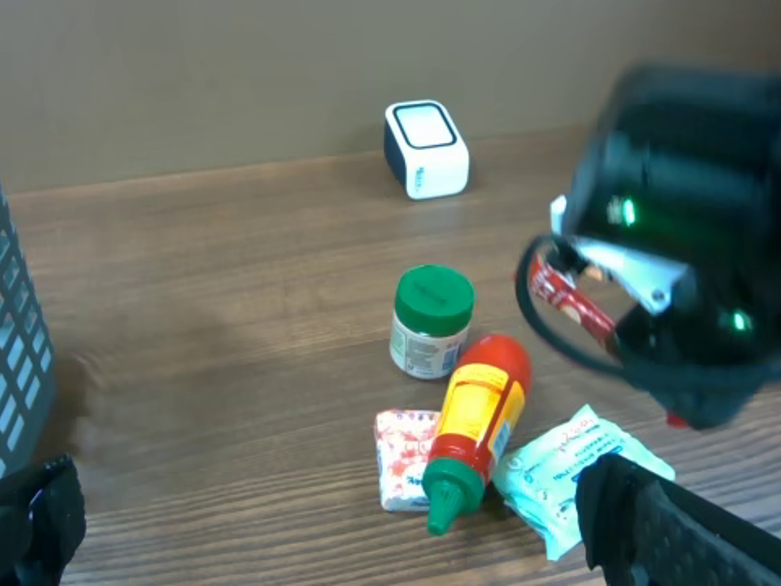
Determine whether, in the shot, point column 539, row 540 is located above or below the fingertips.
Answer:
below
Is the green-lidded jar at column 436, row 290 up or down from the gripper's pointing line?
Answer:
down
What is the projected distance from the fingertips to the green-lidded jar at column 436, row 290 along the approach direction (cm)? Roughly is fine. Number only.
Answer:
33
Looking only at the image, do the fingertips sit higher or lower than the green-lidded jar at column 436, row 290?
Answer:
lower
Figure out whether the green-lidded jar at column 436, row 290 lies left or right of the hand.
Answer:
right
